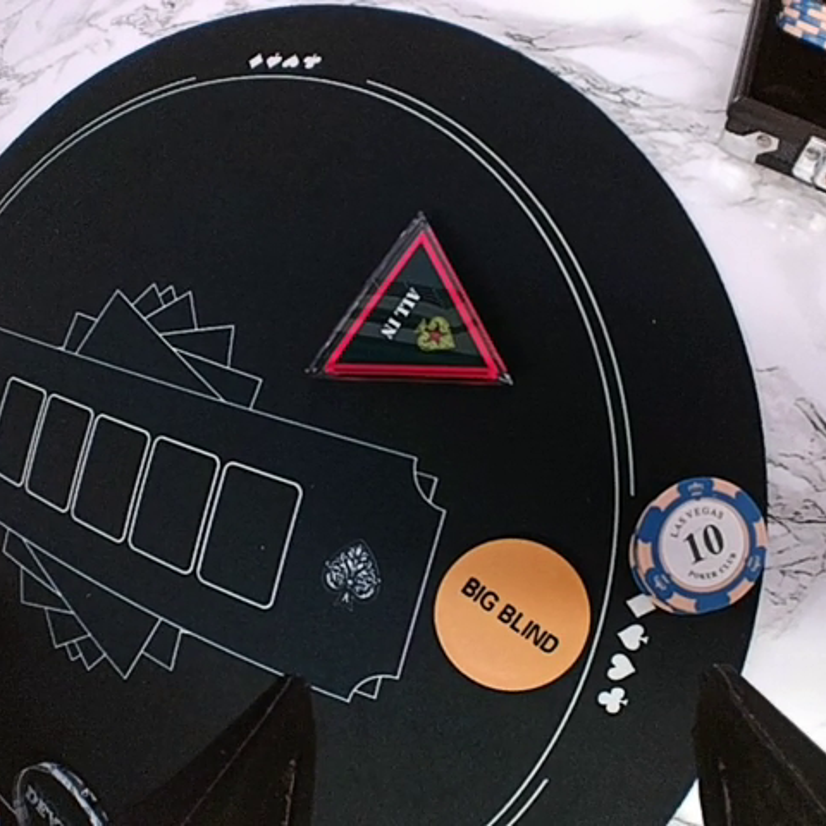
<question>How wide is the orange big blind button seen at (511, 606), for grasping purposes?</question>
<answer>0.05 metres</answer>
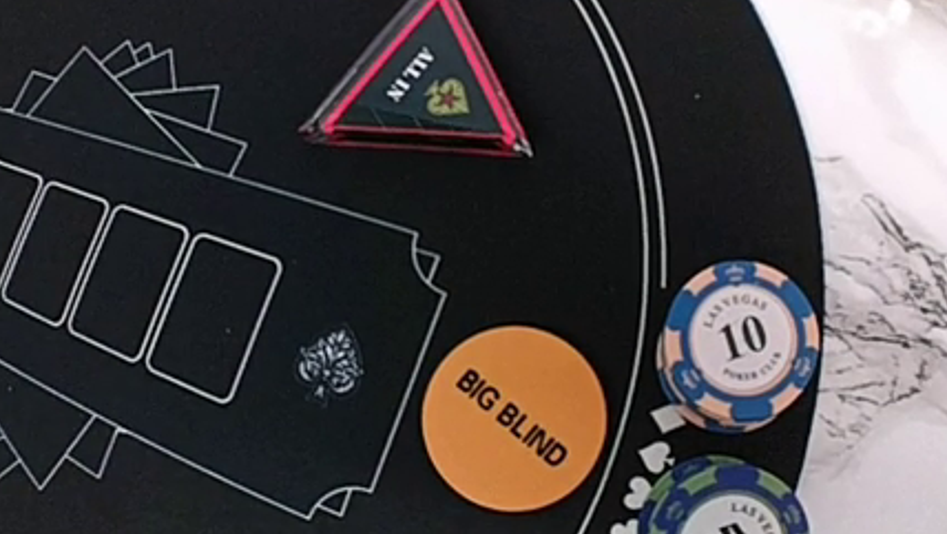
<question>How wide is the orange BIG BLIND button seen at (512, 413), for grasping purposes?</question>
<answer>0.05 metres</answer>
